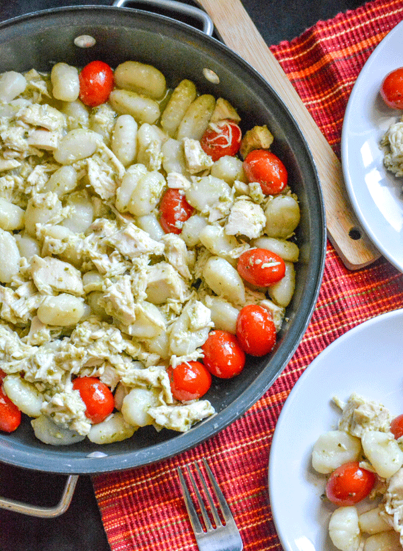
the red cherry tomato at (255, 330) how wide roughly 2.1 cm
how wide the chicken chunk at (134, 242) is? roughly 1.7 cm
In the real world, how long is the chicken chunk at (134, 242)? roughly 3.2 cm
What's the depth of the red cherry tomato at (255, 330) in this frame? roughly 40.6 cm
